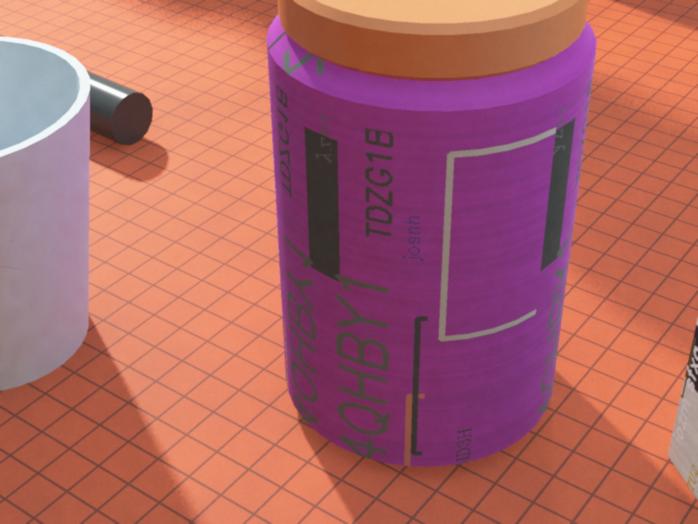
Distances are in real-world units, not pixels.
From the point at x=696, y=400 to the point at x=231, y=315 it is 16.7 centimeters.
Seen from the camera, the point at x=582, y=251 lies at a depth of 44.0 centimeters.
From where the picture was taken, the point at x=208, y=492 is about 33.9 centimeters away.
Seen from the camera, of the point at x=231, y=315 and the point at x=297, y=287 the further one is the point at x=231, y=315.
